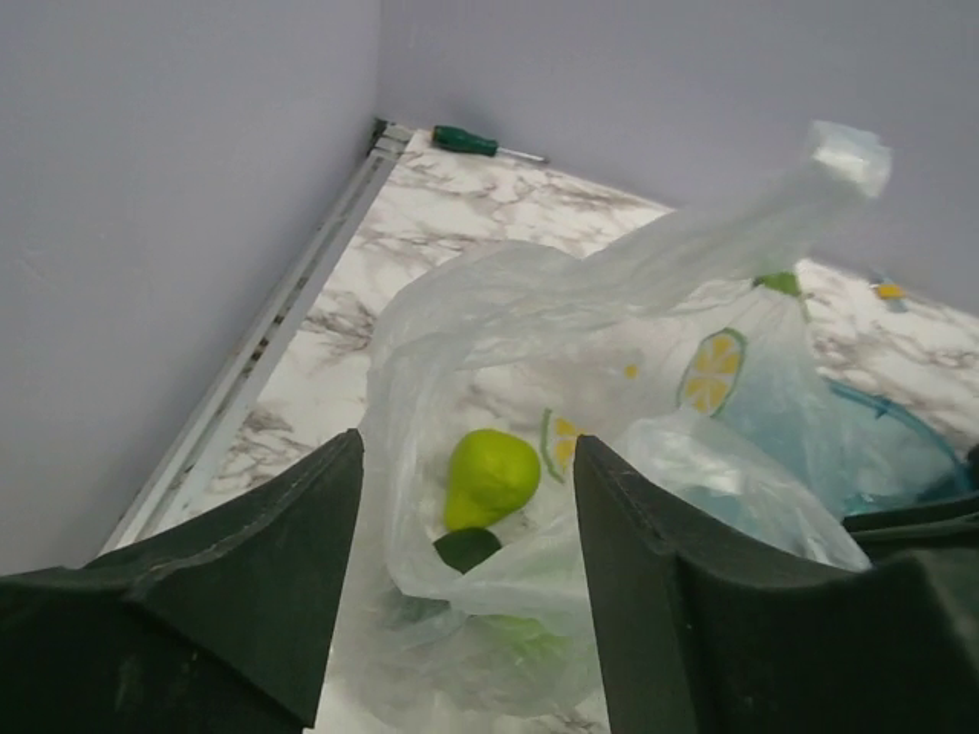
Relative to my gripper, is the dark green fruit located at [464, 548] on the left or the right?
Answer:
left
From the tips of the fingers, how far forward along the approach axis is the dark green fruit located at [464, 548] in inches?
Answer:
3.9 inches
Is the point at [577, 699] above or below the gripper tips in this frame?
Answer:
below
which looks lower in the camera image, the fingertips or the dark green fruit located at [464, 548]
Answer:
the dark green fruit located at [464, 548]
